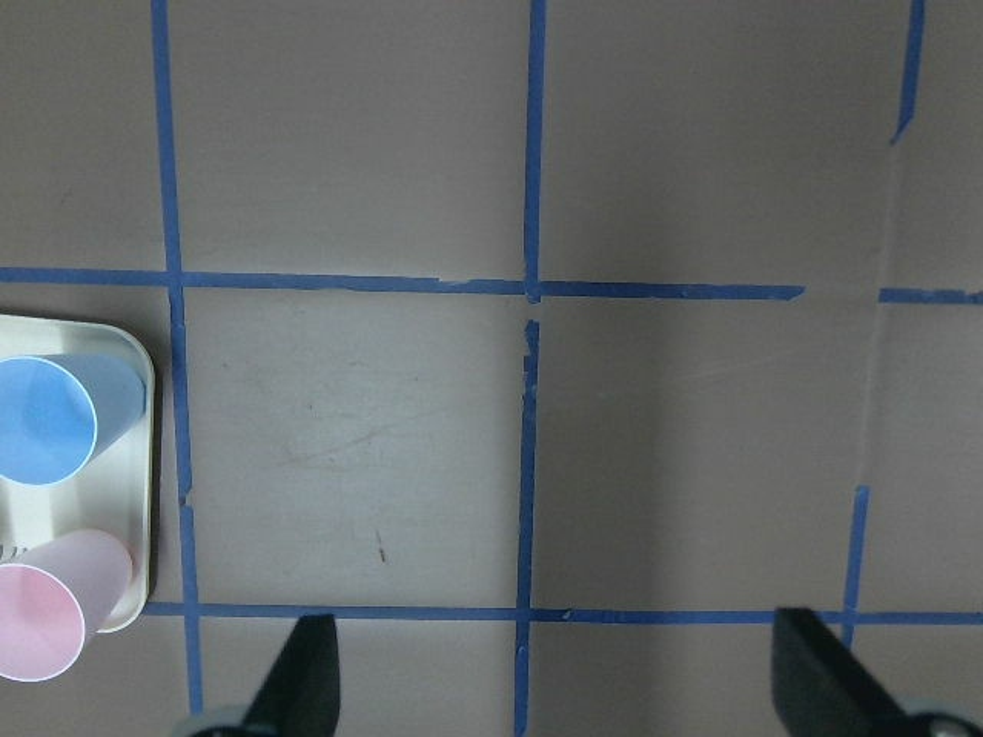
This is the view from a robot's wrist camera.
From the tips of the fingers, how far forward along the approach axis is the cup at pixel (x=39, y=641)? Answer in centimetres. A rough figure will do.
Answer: 28
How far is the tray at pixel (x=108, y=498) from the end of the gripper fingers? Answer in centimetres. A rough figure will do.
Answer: 44
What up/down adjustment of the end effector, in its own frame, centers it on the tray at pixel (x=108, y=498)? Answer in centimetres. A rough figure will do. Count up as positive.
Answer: -7
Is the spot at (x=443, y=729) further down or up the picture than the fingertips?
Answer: down
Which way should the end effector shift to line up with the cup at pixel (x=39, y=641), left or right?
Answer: left
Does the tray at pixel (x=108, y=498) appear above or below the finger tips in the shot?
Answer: above
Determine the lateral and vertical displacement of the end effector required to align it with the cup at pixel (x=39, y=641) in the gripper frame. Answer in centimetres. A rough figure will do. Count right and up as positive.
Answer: (-31, -15)
